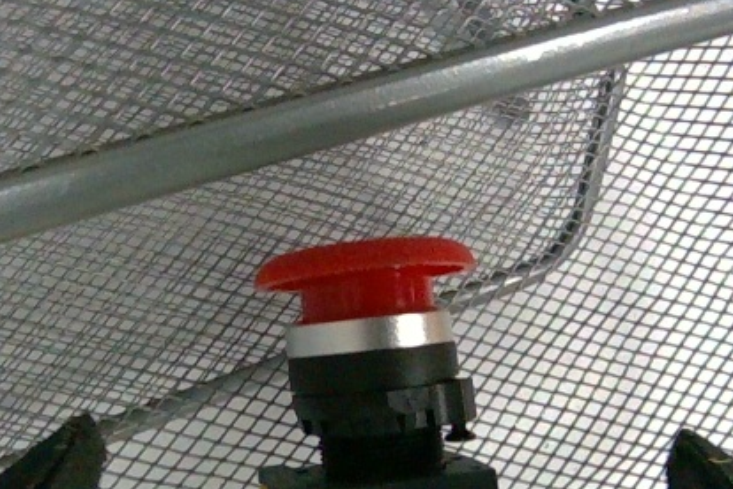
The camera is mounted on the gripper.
<question>Q: lateral offset of the red mushroom-capped push-button switch at (381, 372) from the end effector's fingertips. I need it in inches.</question>
<answer>0.1 inches to the right</answer>
<question>How far must you still advance to be level with the red mushroom-capped push-button switch at (381, 372) (inches)?</question>
<answer>About 0.5 inches</answer>
